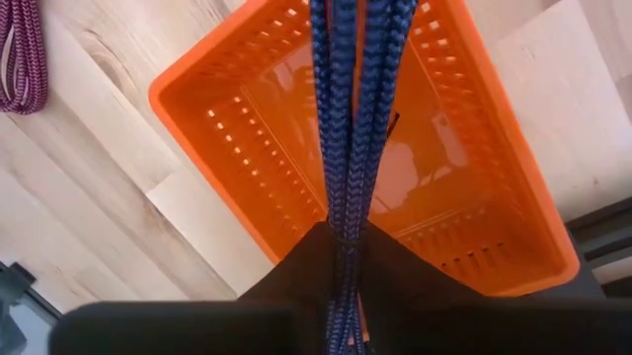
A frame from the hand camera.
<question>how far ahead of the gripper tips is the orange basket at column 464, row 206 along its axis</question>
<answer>Moving straight along its axis, the tool tip reaches the level of the orange basket at column 464, row 206 after 73 mm.</answer>
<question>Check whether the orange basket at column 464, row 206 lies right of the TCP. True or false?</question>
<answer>True</answer>
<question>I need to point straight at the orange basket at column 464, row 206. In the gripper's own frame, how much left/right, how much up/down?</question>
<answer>To line the gripper up with the orange basket at column 464, row 206 in its own frame, it should move 78 mm to the right and 25 mm down.</answer>
